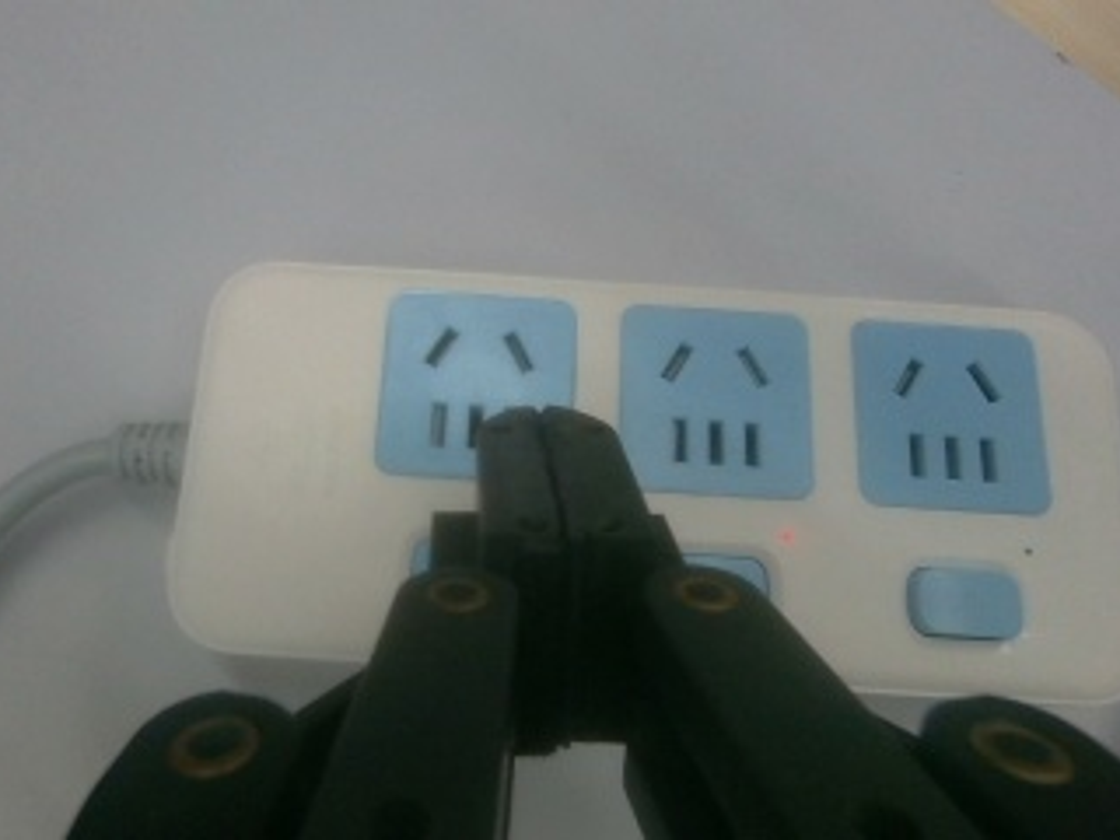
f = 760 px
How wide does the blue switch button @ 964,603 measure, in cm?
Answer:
Maybe 1.2 centimeters.
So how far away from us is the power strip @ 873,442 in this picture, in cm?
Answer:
The depth is 13.4 centimeters.
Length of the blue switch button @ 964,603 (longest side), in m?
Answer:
Probably 0.019 meters.
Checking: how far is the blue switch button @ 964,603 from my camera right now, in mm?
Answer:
It's 127 millimeters away.
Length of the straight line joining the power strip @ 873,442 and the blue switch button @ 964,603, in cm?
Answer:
Approximately 3.0 centimeters.
